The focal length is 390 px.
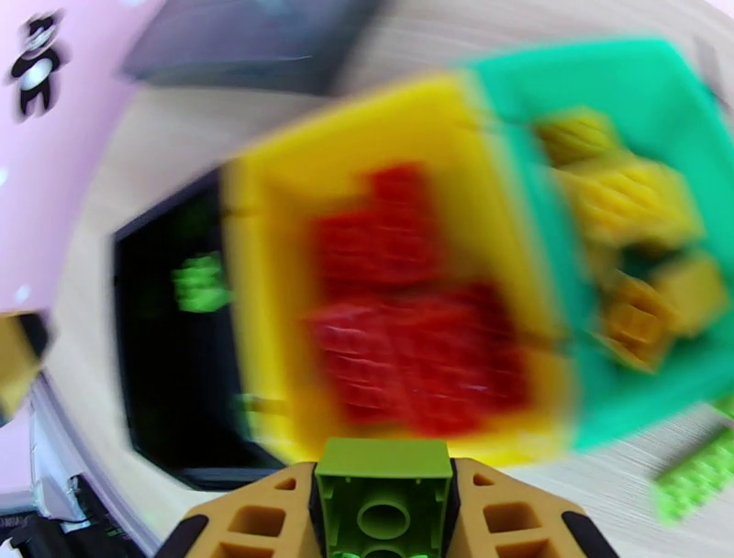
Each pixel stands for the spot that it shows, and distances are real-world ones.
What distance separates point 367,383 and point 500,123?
0.134 meters

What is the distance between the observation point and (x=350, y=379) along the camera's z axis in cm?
19.0

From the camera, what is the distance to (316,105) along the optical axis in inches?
10.37

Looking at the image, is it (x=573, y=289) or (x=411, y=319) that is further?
(x=411, y=319)

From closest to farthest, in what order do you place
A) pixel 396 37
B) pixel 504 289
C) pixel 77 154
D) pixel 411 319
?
pixel 411 319 → pixel 504 289 → pixel 396 37 → pixel 77 154

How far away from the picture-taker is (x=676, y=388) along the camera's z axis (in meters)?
0.130

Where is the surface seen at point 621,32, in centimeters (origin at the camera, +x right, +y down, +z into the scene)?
(18.8, -19.7, 19.3)

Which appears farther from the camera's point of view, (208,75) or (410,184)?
(208,75)

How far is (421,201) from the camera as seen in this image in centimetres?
20.1

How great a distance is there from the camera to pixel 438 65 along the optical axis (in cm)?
23.6

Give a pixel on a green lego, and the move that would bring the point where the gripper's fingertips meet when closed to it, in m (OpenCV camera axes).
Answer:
(383,474), offset (-0.001, -0.009, -0.013)

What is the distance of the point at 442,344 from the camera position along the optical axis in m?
0.157

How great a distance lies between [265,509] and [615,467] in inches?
7.76

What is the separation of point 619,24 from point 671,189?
0.172m

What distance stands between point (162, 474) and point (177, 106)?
36.0 centimetres

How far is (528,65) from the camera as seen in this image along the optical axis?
0.450 ft

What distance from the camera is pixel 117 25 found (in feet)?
1.060

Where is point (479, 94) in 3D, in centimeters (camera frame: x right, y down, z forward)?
(4.3, -8.1, 14.2)
